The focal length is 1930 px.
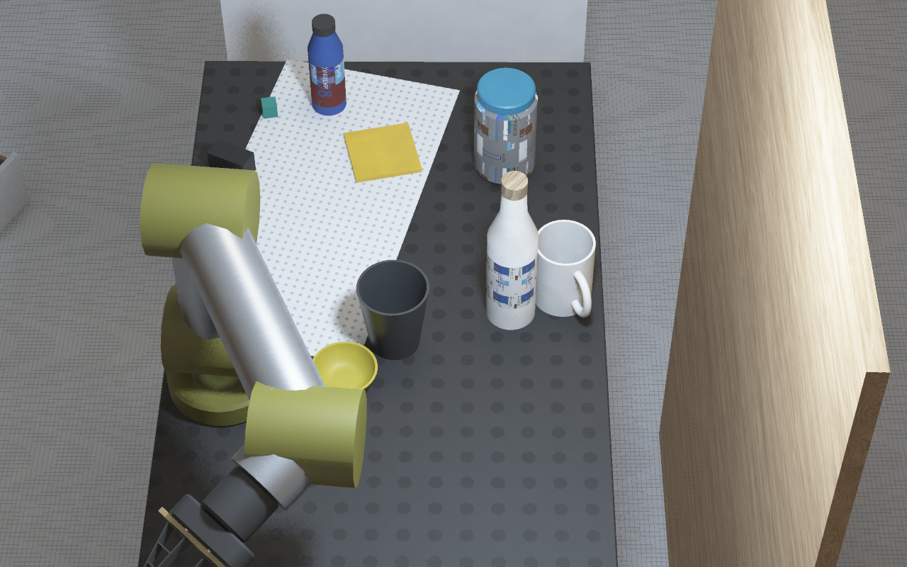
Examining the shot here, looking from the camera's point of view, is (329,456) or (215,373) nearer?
(329,456)

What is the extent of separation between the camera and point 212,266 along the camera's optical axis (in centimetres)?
199.6

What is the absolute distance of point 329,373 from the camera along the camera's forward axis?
2.28m

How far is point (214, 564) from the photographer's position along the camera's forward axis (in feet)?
6.23

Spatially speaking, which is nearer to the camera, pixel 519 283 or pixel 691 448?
pixel 519 283

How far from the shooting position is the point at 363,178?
2483 millimetres

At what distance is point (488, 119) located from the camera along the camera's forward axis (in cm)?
239.7

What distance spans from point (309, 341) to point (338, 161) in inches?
11.82

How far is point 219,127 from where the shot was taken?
2.55 m

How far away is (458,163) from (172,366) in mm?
524

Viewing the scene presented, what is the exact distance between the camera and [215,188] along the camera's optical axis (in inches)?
79.49

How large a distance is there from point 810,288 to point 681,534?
45.97 inches

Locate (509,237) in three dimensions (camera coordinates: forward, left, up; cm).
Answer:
(221.4, -6.4, 5.2)

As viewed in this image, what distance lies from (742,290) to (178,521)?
2.527 feet

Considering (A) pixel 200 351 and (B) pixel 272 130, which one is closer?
(A) pixel 200 351

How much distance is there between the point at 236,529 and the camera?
6.240 ft

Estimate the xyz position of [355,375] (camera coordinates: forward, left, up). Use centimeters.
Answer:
(227.9, 11.6, -10.9)
